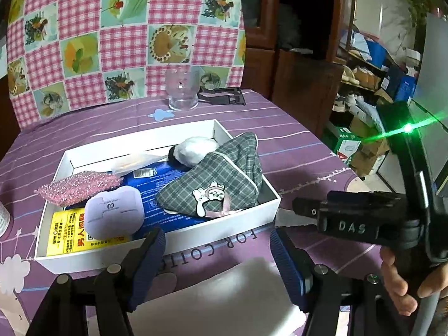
Could you tell me how long the plaid pouch is in the real world?
a) 42.7 centimetres b) 5.3 centimetres c) 21.3 centimetres d) 10.6 centimetres
d
Give an estimate of the distance between the pink glittery sponge at (65, 192) and the plaid pouch at (224, 185).
a) 27.8 centimetres b) 16.8 centimetres
b
what depth is the pink glittery sponge at
a) 10.2 centimetres b) 15.3 centimetres
b
